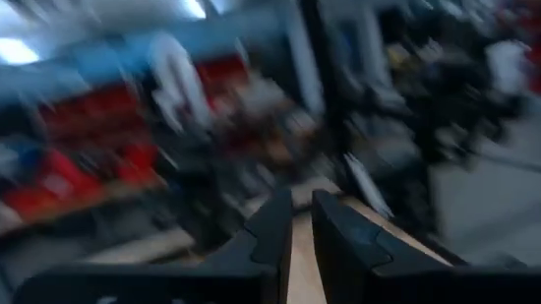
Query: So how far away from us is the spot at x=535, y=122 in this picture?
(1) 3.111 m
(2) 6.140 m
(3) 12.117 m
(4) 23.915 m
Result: (1)
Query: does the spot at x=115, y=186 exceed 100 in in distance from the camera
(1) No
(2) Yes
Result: (1)
